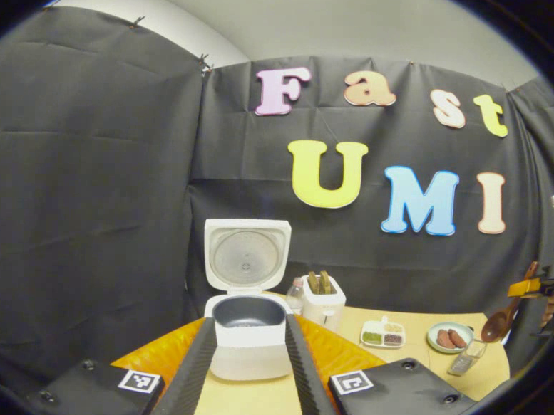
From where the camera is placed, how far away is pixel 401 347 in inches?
21.84

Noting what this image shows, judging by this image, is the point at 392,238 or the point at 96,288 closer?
the point at 96,288

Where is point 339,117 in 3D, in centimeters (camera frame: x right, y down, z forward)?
(32.4, -51.2, 104.0)

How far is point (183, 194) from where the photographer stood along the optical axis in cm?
117.6

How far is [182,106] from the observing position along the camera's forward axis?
112.6 centimetres

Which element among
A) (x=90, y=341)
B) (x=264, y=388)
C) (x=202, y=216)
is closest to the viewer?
(x=264, y=388)

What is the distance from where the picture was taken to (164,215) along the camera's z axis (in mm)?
1045

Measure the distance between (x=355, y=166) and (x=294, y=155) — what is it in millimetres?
298

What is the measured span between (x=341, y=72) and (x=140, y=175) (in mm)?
1201

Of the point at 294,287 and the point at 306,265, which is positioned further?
the point at 306,265

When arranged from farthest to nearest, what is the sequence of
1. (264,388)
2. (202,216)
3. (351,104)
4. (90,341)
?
1. (202,216)
2. (351,104)
3. (90,341)
4. (264,388)

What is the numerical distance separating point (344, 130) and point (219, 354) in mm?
1117

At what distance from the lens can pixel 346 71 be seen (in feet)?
3.30

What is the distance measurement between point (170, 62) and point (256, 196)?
41.90 inches

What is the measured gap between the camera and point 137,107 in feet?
2.73

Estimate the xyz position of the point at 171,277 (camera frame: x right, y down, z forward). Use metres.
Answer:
(-0.559, 0.427, 1.070)

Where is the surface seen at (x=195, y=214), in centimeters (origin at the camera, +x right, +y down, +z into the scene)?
(-46.6, 4.3, 123.8)

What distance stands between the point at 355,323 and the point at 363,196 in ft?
2.07

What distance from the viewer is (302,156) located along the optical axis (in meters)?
1.08

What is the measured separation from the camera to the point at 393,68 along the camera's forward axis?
3.006 ft

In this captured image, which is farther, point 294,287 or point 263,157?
point 263,157

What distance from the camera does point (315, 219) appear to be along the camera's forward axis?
107.7cm

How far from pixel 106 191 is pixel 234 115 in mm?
838
